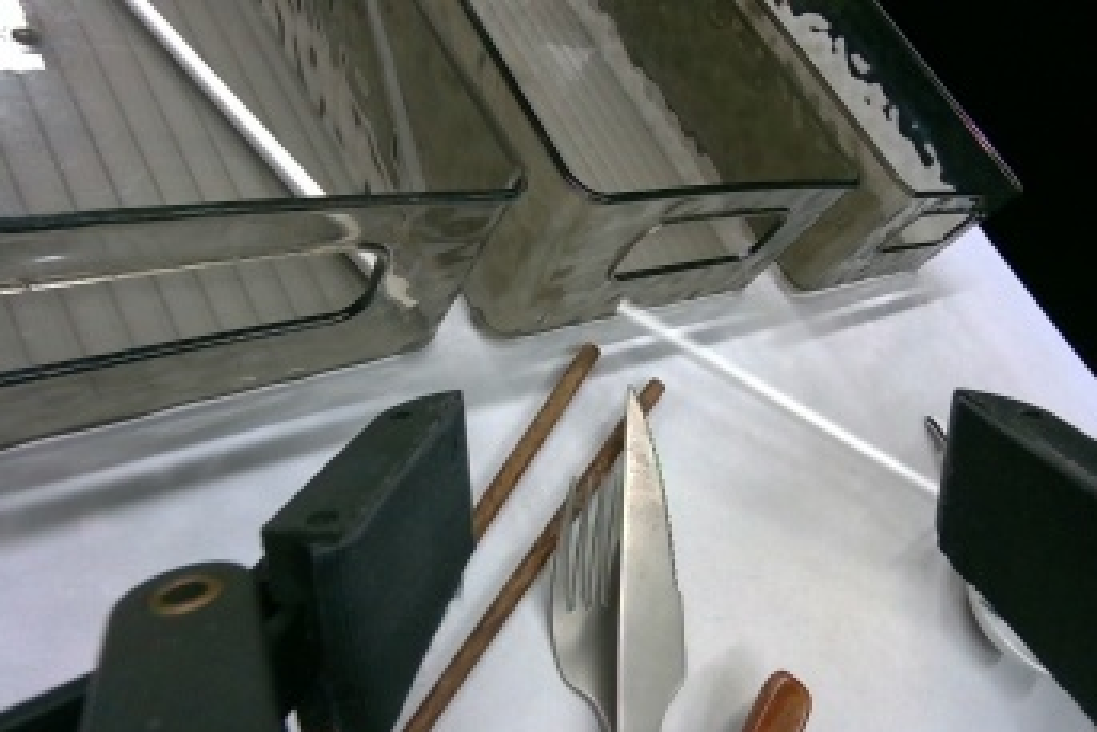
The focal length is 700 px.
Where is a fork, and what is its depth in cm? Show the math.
Pixel: (580, 599)
Edges: (551, 613), (615, 615)
Size in pixels = sqrt((615 - 551)^2 + (615 - 613)^2) = 64 px
Physical size: about 1.9 cm
Distance from the camera = focal length * physical size / size in pixels = 700 * 1.9 / 64 = 20.8 cm
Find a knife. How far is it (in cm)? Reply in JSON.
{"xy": [647, 592], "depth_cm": 20.8}
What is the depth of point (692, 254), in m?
0.330
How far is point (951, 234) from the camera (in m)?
0.404
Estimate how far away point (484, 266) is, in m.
0.229
